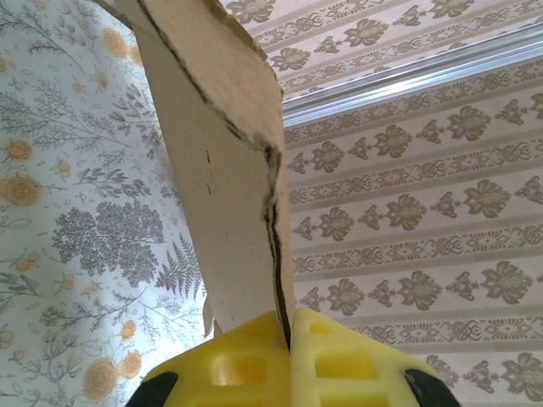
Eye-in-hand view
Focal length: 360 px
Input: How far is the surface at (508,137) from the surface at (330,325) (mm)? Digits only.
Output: 668
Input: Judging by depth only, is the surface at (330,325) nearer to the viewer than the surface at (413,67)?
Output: yes
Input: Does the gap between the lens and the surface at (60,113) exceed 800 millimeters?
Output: no
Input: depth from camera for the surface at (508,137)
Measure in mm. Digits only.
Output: 602
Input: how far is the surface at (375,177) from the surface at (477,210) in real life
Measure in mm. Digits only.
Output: 187
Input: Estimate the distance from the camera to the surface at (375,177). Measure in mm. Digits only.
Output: 694
